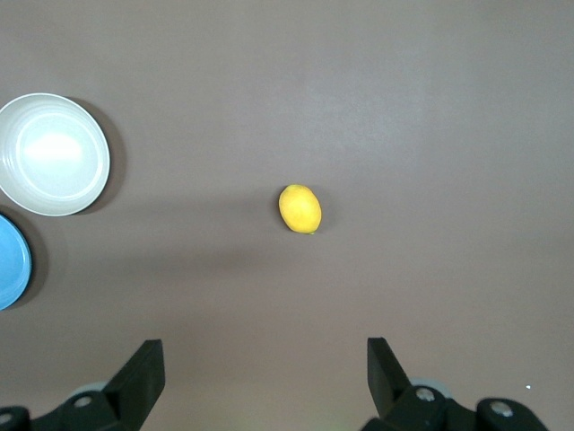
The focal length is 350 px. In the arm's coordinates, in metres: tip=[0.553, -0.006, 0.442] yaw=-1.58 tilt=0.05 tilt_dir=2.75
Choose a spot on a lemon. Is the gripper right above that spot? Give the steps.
Lemon: pixel (300, 208)
Where the gripper would land: (284, 213)
Gap right in the picture ≈ 0.025 m
Gap up in the picture ≈ 0.009 m
Picture right, in the arm's axes = (cos(yaw), sin(yaw)) = (cos(-1.58), sin(-1.58)) = (-0.009, -1.000)
Picture up, in the arm's axes = (-sin(yaw), cos(yaw)) = (1.000, -0.009)
Move = gap right * picture right + gap up * picture up = 0.025 * (-0.009, -1.000) + 0.009 * (1.000, -0.009) = (0.009, -0.025) m
Target = tip + move = (0.553, -0.006) + (0.009, -0.025) = (0.562, -0.031) m
Length of the move = sqrt(0.009^2 + (-0.025)^2) = 0.027 m
Lined up (within 0.02 m)? 0.027 >= 0.02, so no
